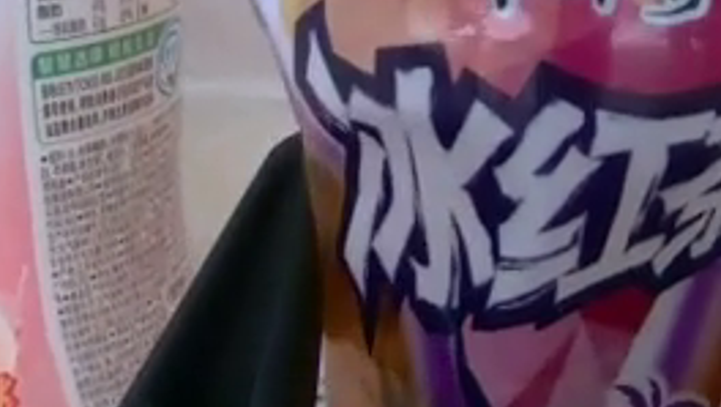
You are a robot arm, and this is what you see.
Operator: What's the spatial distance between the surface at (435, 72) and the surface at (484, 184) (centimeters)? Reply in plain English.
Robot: The 3D distance between the surface at (435, 72) and the surface at (484, 184) comes to 1.1 centimeters.
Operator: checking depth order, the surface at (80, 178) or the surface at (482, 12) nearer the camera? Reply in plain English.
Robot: Looking at the surface at (80, 178) and the surface at (482, 12), what sits nearer the lens is the surface at (482, 12).
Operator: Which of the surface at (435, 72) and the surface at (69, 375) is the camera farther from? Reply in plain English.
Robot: Checking the surface at (435, 72) against the surface at (69, 375), the farther from the camera turns out to be the surface at (69, 375).
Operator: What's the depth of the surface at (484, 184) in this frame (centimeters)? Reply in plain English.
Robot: The surface at (484, 184) has a depth from the camera of 7.6 centimeters.
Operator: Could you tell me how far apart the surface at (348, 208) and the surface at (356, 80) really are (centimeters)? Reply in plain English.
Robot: The distance of the surface at (348, 208) from the surface at (356, 80) is about 1.5 centimeters.
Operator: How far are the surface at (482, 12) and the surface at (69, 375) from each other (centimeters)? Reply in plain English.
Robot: The distance separating the surface at (482, 12) and the surface at (69, 375) is roughly 11.4 centimeters.
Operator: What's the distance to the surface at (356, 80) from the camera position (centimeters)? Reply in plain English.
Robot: The surface at (356, 80) appears at a camera distance of 7.6 centimeters.
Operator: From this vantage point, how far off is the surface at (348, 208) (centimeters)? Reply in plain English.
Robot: The distance between the camera and the surface at (348, 208) comes out to 8.6 centimeters.
